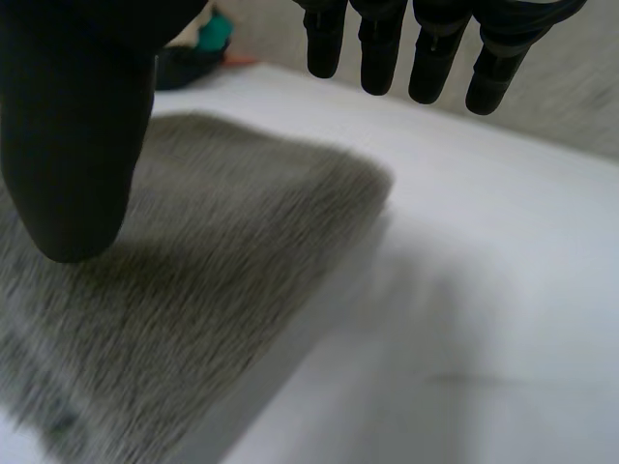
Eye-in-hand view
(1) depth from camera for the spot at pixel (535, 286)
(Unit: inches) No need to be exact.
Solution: ~9 inches.
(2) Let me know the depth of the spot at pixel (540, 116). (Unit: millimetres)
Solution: ~547 millimetres.
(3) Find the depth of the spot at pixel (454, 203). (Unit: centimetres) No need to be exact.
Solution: ~32 centimetres.
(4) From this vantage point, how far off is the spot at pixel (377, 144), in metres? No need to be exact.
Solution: ~0.43 metres.
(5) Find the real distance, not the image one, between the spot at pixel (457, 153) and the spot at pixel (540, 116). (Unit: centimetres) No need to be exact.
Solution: ~21 centimetres.
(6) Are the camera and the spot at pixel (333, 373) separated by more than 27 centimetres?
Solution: No.
